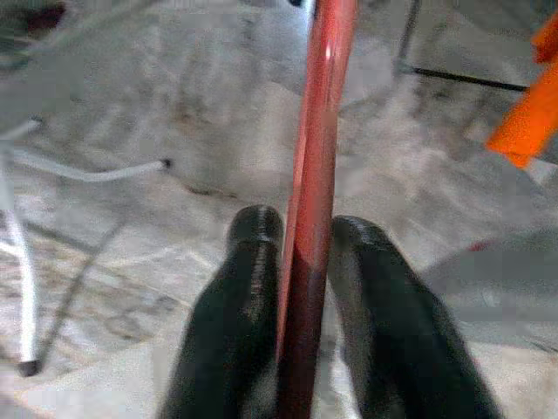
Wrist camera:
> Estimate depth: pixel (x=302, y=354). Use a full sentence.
From the lens, pixel (x=302, y=354) is about 7.4 centimeters away.
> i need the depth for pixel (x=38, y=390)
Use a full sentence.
The camera is separated from pixel (x=38, y=390) by 70.8 centimeters.
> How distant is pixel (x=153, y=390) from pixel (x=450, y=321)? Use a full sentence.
The segment joining pixel (x=450, y=321) and pixel (x=153, y=390) has a length of 78.8 centimeters.
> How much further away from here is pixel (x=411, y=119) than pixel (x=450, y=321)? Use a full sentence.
From the camera, pixel (x=411, y=119) is more distant than pixel (x=450, y=321) by 102.9 centimeters.
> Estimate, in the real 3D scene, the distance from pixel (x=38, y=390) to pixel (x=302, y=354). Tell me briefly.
Straight-line distance, pixel (x=38, y=390) to pixel (x=302, y=354): 87.0 centimeters.
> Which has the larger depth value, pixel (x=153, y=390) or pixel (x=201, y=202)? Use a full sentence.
Given pixel (x=153, y=390) and pixel (x=201, y=202), the farther one from the lens is pixel (x=201, y=202).
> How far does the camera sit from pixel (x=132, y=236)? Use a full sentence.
Looking through the camera, pixel (x=132, y=236) is about 88.8 centimeters away.
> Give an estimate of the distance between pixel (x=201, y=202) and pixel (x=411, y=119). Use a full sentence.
In the real scene, pixel (x=201, y=202) and pixel (x=411, y=119) are separated by 67.8 centimeters, point to point.
